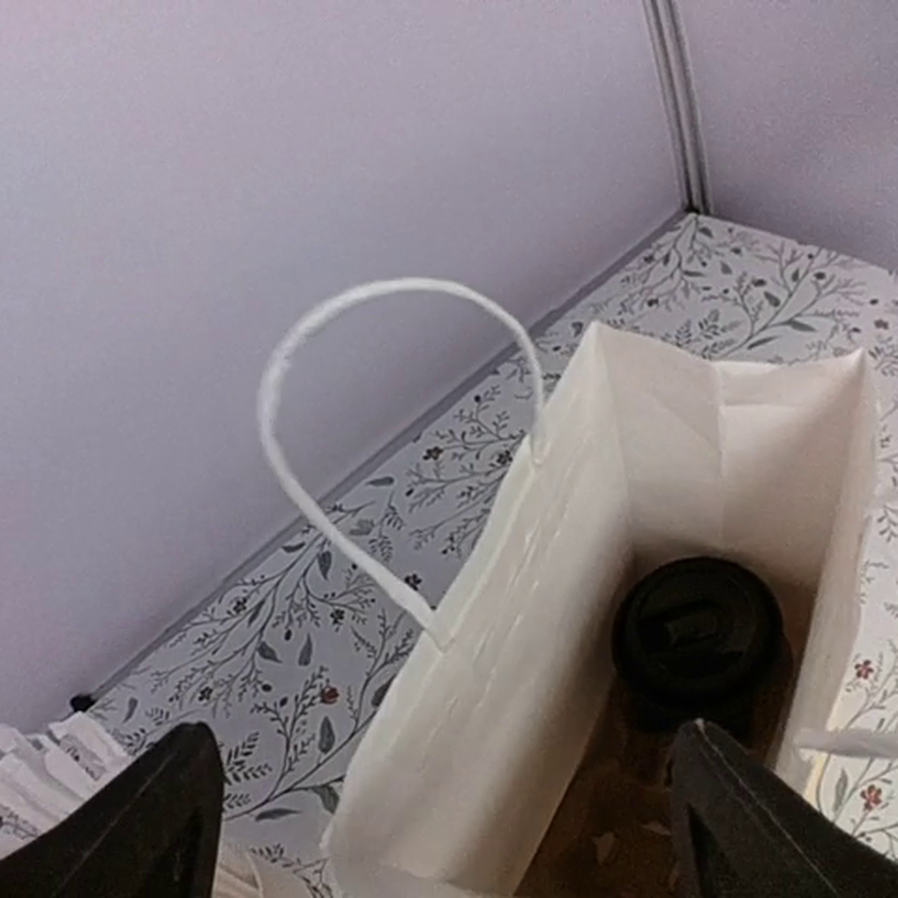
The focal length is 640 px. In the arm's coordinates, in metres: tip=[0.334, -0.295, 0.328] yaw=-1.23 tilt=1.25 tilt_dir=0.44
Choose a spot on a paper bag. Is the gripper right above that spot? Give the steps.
Paper bag: at (663, 453)
Spot straight below the gripper: (609, 890)
Gap right in the picture ≈ 0.064 m
Gap up in the picture ≈ 0.160 m
Picture right, in the arm's axes = (cos(yaw), sin(yaw)) = (cos(-1.23), sin(-1.23)) = (0.334, -0.942)
Picture up, in the arm's axes = (-sin(yaw), cos(yaw)) = (0.942, 0.334)
Move = gap right · picture right + gap up · picture up = 0.064 · (0.334, -0.942) + 0.160 · (0.942, 0.334) = (0.172, -0.007) m
Goal = tip + move = (0.334, -0.295) + (0.172, -0.007) = (0.506, -0.302) m
Distance to move = √(0.172² + (-0.007)²) = 0.172 m
Lined up (within 0.02 m)? 0.172 ≥ 0.02, so no
